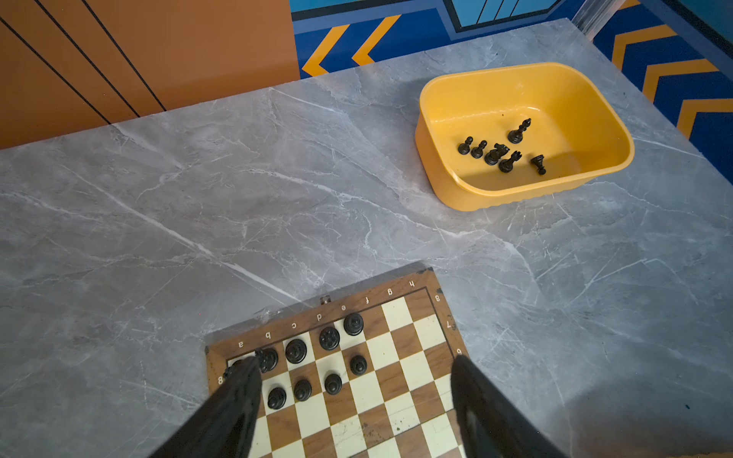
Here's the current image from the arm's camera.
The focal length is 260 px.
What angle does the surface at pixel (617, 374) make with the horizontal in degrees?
0

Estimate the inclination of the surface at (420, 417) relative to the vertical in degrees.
89

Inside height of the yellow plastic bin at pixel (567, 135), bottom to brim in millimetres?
62

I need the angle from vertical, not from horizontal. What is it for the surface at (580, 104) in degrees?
5

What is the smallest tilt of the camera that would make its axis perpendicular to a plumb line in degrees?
68

